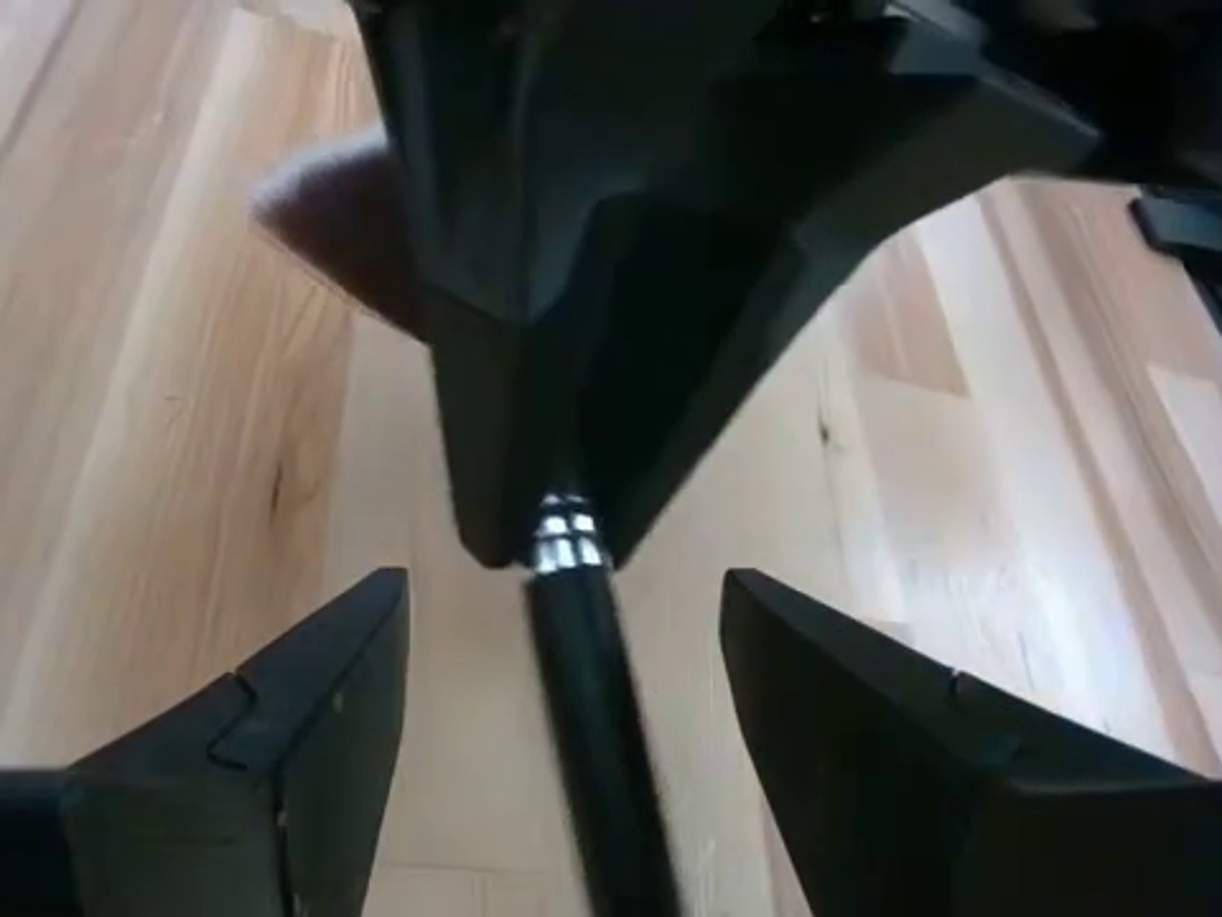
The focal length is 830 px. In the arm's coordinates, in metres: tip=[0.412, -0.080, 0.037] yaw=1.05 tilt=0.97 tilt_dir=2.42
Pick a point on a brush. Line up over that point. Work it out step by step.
Brush: pixel (574, 668)
Spot straight below the gripper: (573, 610)
Gap right in the image ≈ -0.003 m
Gap up in the image ≈ -0.011 m
Image right, in the arm's axes = (cos(yaw), sin(yaw)) = (cos(1.05), sin(1.05)) = (0.498, 0.867)
Image up, in the arm's axes = (-sin(yaw), cos(yaw)) = (-0.867, 0.498)
Move = gap right × image right + gap up × image up = -0.003 × (0.498, 0.867) + (-0.011) × (-0.867, 0.498) = (0.008, -0.008) m
New position = tip + move = (0.412, -0.080) + (0.008, -0.008) = (0.420, -0.088) m
Length of the move = √(0.008² + (-0.008)²) = 0.011 m
Lined up before the move (within 0.02 m)? 0.011 < 0.02, so yes
